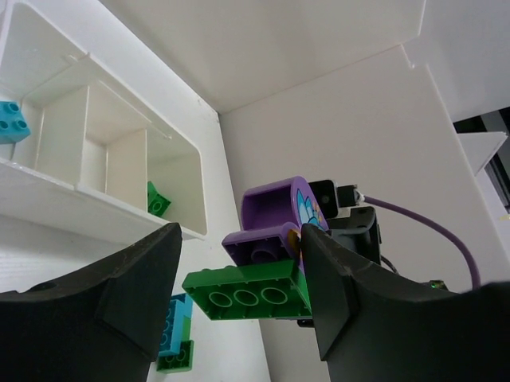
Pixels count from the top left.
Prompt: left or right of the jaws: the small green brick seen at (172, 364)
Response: left

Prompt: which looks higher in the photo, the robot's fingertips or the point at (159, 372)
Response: The robot's fingertips.

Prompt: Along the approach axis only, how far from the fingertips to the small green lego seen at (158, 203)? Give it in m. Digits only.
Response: 0.168

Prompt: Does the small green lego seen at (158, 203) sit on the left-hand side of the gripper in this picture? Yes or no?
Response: Yes.

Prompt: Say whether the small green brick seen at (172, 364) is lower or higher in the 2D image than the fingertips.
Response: Lower.

